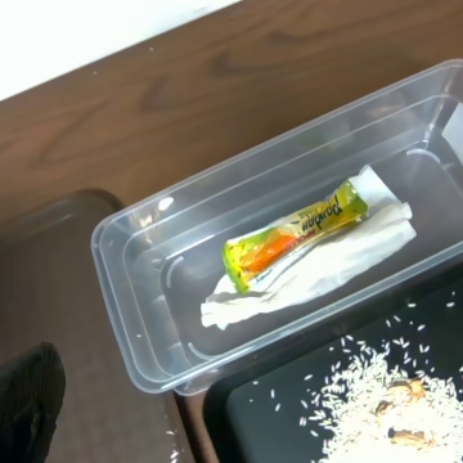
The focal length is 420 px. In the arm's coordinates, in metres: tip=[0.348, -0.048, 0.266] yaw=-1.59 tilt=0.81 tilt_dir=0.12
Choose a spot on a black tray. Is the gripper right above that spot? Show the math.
Black tray: pixel (257, 432)
Spot straight below the gripper: (312, 390)
Error right in the image ≈ -0.045 m
Error up in the image ≈ -0.033 m
Image right, in the arm's axes = (cos(yaw), sin(yaw)) = (cos(-1.59), sin(-1.59)) = (-0.019, -1.000)
Image up, in the arm's axes = (-sin(yaw), cos(yaw)) = (1.000, -0.019)
Move = error right · image right + error up · image up = -0.045 · (-0.019, -1.000) + (-0.033) · (1.000, -0.019) = (-0.032, 0.046) m
New position = tip + move = (0.348, -0.048) + (-0.032, 0.046) = (0.316, -0.002) m
Length of the move = √((-0.032)² + 0.046²) = 0.056 m
Lined up (within 0.02 m)? 0.056 ≥ 0.02, so no
